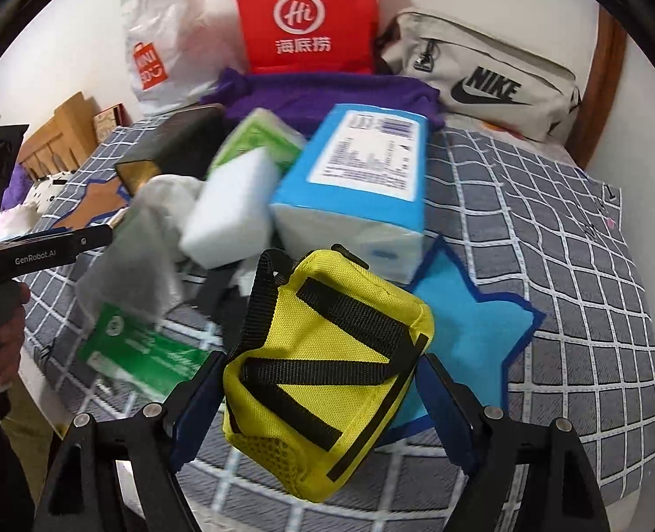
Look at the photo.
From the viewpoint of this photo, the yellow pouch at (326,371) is 10 cm away.
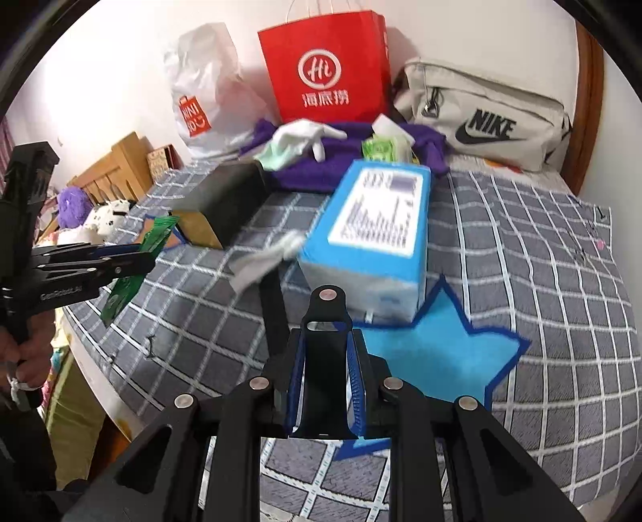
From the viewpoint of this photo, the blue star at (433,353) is 17 cm away.
